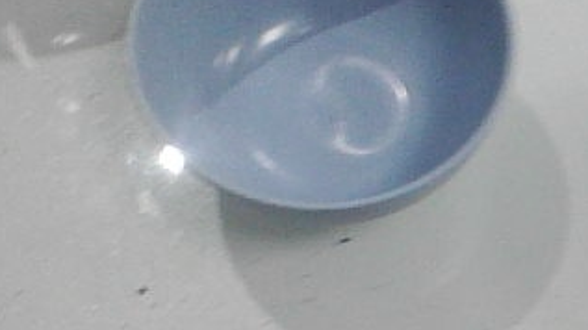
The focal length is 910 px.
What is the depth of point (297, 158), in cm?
36.4
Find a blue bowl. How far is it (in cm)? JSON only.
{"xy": [321, 32], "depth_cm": 37.5}
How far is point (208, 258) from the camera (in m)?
0.349
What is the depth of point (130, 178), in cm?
36.3
